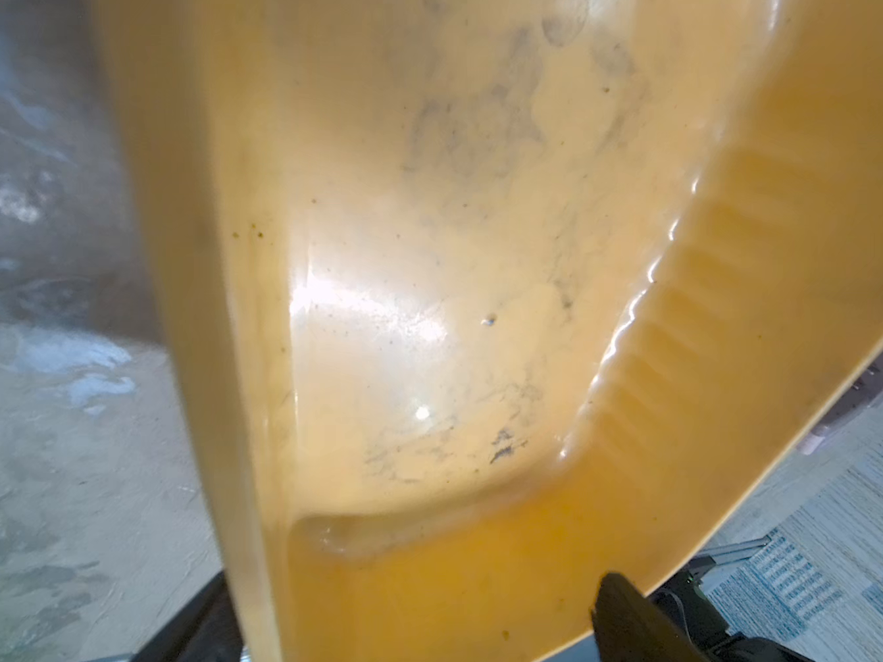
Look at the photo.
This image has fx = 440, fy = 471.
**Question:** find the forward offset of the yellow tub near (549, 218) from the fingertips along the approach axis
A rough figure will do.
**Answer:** 69 mm.

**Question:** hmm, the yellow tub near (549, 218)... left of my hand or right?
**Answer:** Right.

